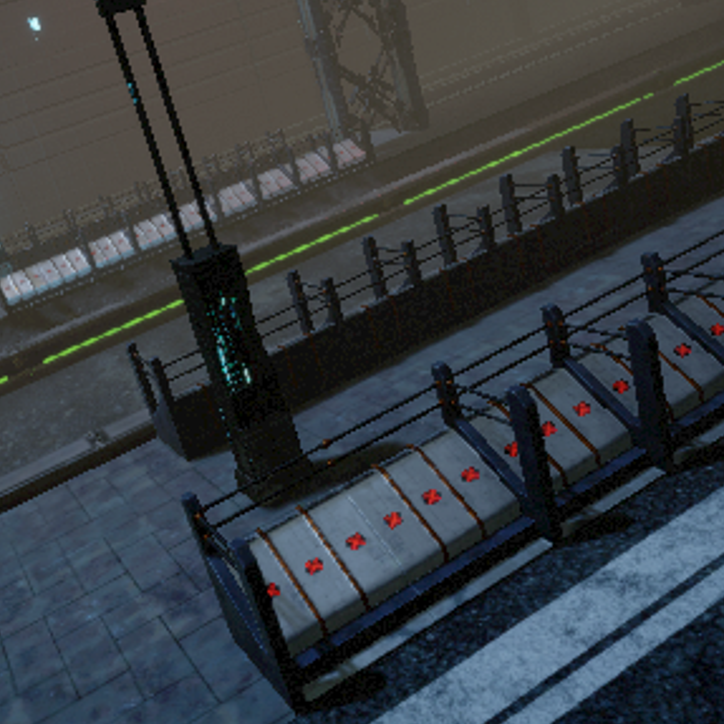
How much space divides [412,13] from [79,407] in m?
31.3

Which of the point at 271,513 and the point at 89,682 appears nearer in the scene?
the point at 89,682

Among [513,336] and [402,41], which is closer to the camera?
[513,336]

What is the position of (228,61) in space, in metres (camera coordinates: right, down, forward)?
(-5.99, -13.14, 34.51)

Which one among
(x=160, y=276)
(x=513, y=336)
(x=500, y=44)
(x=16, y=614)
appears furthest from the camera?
(x=500, y=44)

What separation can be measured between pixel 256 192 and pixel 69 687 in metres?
16.4

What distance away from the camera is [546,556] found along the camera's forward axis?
6368 millimetres

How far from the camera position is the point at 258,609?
5038mm

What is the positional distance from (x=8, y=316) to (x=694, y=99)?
19296 mm

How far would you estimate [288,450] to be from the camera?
7.76 m

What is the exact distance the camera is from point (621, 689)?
516 centimetres

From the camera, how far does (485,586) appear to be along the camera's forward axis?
6.13 meters

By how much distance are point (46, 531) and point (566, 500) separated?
521cm

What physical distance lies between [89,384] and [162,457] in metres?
6.88

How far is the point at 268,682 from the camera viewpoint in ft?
18.7

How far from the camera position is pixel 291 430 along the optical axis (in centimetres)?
772

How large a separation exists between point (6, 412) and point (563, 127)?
55.7ft

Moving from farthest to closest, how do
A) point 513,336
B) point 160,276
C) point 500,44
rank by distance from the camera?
point 500,44
point 160,276
point 513,336

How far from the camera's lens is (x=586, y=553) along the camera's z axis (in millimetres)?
6313

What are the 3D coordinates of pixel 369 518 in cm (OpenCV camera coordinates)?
(0, 117, 623)

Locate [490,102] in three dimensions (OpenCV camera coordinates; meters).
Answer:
(3.82, -8.28, 26.74)

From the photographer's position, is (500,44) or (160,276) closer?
(160,276)

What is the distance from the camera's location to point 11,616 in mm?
6981
